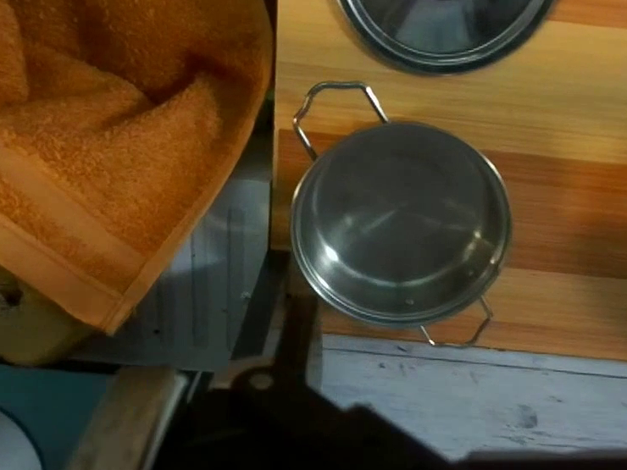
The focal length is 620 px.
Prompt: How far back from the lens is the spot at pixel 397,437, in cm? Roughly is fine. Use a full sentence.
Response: The depth of the spot at pixel 397,437 is 9 centimetres.

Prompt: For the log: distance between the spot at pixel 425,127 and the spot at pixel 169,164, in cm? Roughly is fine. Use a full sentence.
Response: The distance separating the spot at pixel 425,127 and the spot at pixel 169,164 is roughly 12 centimetres.

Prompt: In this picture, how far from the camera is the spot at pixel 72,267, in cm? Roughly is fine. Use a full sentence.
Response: Measured from the camera, the spot at pixel 72,267 is 27 centimetres away.

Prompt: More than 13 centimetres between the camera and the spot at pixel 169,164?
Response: Yes

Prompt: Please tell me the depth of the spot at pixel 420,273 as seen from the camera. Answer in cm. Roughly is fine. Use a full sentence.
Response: Relative to the camera, the spot at pixel 420,273 sits at a depth of 30 centimetres.

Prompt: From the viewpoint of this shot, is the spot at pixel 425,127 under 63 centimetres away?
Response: Yes

